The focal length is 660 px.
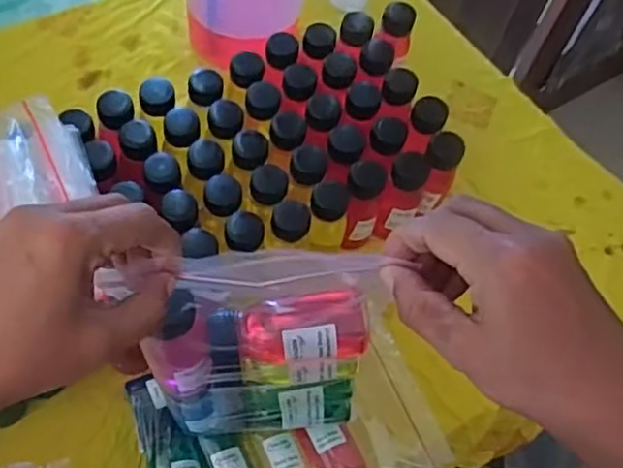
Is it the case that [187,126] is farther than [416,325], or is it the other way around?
[187,126]

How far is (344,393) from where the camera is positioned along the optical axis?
0.441 metres

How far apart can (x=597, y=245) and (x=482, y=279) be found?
445 millimetres

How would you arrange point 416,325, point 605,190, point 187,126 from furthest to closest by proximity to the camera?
point 605,190 > point 187,126 > point 416,325

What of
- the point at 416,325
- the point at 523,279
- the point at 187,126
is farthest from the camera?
the point at 187,126

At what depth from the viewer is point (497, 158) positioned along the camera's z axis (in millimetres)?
715

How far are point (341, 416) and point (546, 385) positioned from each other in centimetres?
22.4

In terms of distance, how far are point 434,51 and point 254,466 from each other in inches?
20.05

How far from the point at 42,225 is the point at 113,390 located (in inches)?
11.58

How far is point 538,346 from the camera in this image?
27.0 cm

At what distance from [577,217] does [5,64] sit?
600 millimetres

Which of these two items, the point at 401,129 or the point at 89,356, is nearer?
the point at 89,356

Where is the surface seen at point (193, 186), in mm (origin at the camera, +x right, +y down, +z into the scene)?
(-104, -39, 576)

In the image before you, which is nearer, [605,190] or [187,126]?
[187,126]

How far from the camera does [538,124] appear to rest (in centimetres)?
73.4

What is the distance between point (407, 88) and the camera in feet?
2.077

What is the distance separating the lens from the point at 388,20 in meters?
0.699

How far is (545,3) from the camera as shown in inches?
55.83

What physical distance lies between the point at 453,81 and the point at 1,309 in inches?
24.12

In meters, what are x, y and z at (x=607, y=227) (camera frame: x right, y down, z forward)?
(0.288, -0.002, 0.686)

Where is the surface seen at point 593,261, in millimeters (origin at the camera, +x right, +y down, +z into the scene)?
(267, 31, 662)

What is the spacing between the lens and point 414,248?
1.024 feet

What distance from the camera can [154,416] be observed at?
47.9 cm
